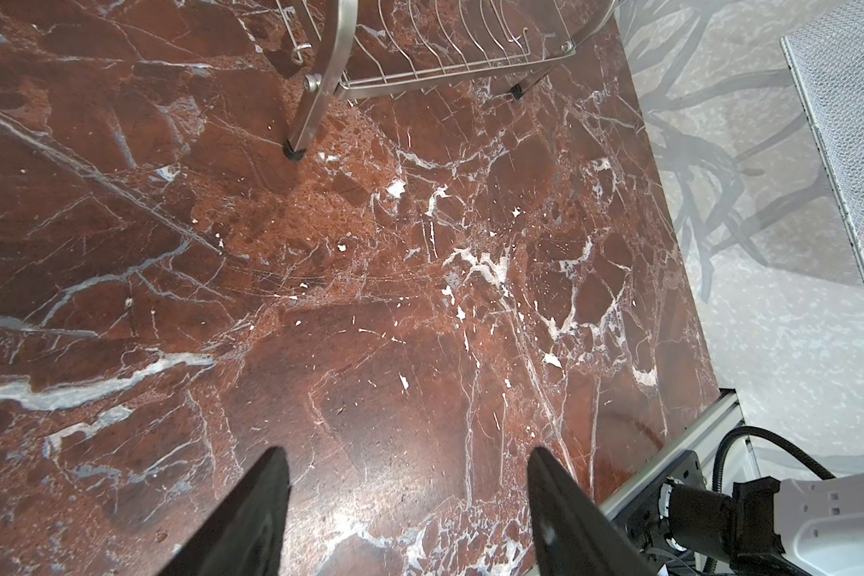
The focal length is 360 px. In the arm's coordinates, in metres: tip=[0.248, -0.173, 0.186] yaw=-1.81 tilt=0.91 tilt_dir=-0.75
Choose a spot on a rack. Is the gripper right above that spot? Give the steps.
Rack: at (416, 14)
Going straight down, the gripper lands at: (263, 418)
Gap right in the picture ~ 0.113 m
Gap up in the picture ~ 0.376 m
Picture right, in the arm's axes = (cos(yaw), sin(yaw)) = (cos(-1.81), sin(-1.81)) = (-0.237, -0.972)
Picture up, in the arm's axes = (-sin(yaw), cos(yaw)) = (0.972, -0.237)
Move = gap right * picture right + gap up * picture up = 0.113 * (-0.237, -0.972) + 0.376 * (0.972, -0.237) = (0.339, -0.199) m
Goal = tip + move = (0.248, -0.173) + (0.339, -0.199) = (0.587, -0.372) m
Distance to move = sqrt(0.339**2 + (-0.199)**2) = 0.393 m
Lined up (within 0.02 m)? 0.393 >= 0.02, so no
